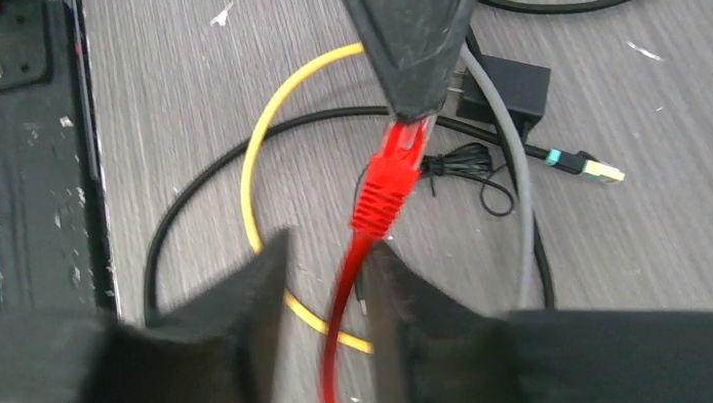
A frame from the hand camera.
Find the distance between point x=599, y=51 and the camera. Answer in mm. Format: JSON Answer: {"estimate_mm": 304}
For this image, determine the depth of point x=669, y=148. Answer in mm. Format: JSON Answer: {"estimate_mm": 288}
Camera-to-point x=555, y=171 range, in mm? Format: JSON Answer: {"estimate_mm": 285}
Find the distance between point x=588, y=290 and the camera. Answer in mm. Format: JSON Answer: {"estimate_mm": 268}
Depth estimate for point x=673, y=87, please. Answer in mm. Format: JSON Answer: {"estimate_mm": 298}
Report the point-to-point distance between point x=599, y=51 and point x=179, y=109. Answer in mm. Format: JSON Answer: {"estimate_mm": 289}
